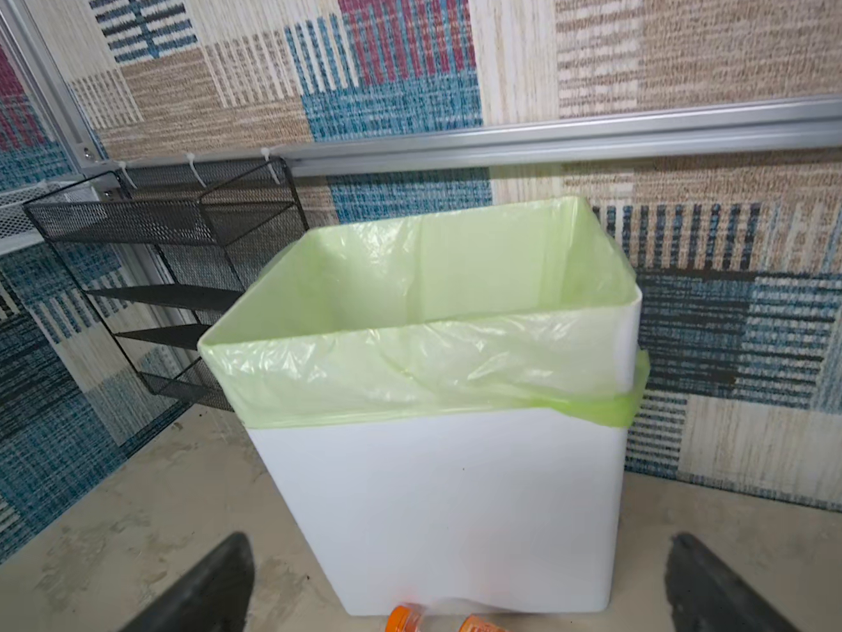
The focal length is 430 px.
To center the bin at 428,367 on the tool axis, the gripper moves 1.8 centimeters left and 5.6 centimeters down.
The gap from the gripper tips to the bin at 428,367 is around 17.3 centimeters.
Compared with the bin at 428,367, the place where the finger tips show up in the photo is lower.
